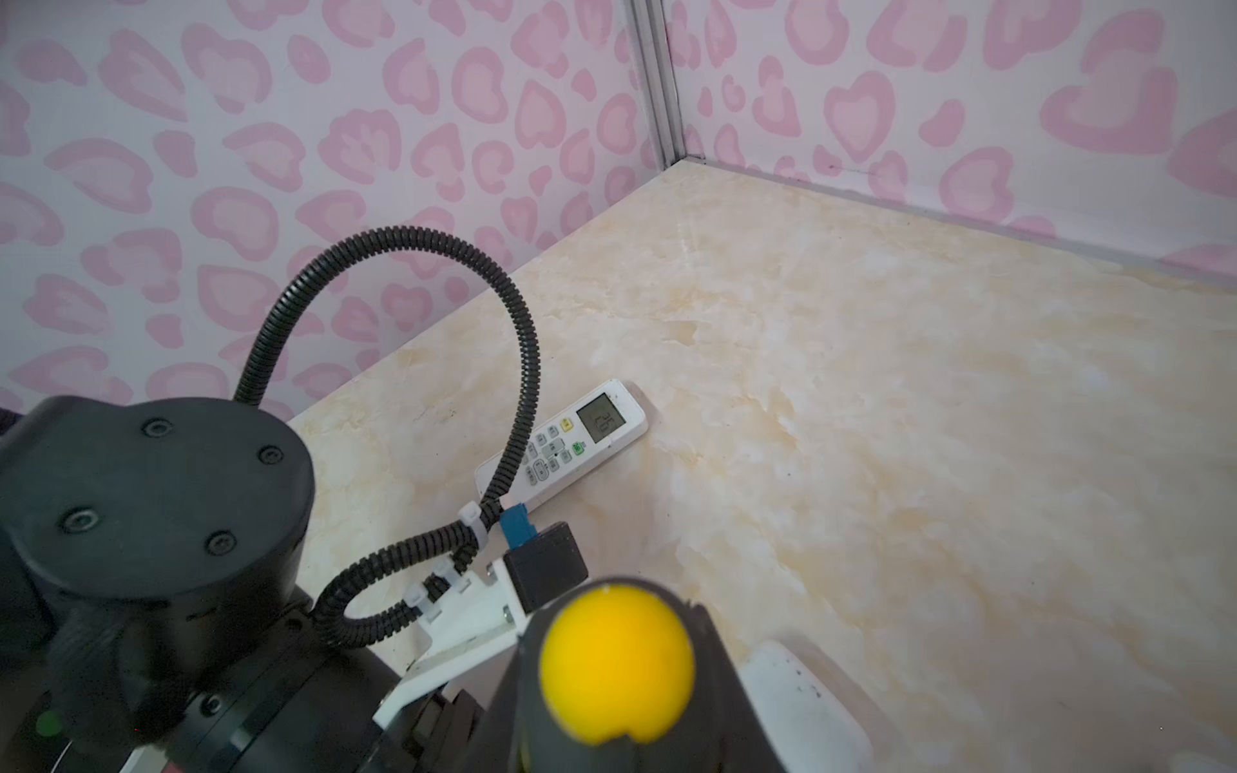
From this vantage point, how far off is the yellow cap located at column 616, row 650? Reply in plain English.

The yellow cap located at column 616, row 650 appears at a camera distance of 0.063m.

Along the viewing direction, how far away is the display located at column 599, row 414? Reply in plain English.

The z-distance from the camera to the display located at column 599, row 414 is 0.328m.

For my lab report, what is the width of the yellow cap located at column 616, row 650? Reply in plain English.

The yellow cap located at column 616, row 650 has a width of 0.023m.

